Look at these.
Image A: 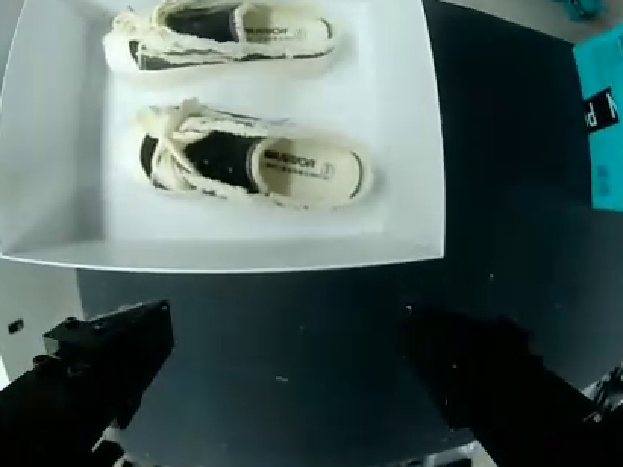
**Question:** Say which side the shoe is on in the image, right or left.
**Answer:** left

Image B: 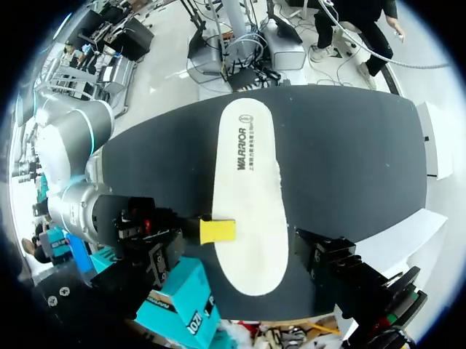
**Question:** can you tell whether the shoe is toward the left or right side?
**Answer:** right

